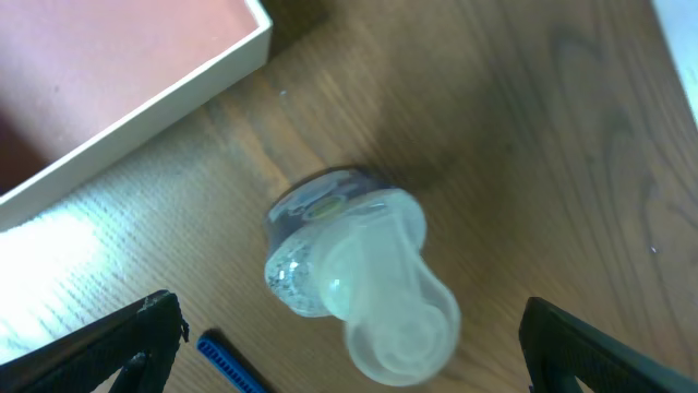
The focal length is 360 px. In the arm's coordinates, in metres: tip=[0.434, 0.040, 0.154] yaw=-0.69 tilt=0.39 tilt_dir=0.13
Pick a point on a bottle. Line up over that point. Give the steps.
Bottle: pixel (347, 272)
Spot straight below the gripper: (317, 273)
Gap right in the picture ≈ 0.008 m
Gap up in the picture ≈ 0.003 m
Picture right, in the arm's axes = (cos(yaw), sin(yaw)) = (cos(-0.69), sin(-0.69)) = (0.771, -0.637)
Picture up, in the arm's axes = (-sin(yaw), cos(yaw)) = (0.637, 0.771)
Move = gap right × picture right + gap up × picture up = 0.008 × (0.771, -0.637) + 0.003 × (0.637, 0.771) = (0.008, -0.003) m
New position = tip + move = (0.434, 0.040) + (0.008, -0.003) = (0.442, 0.037) m
Distance to move = √(0.008² + (-0.003)²) = 0.009 m
Lined up to begin with (within 0.02 m)? 0.009 < 0.02, so yes
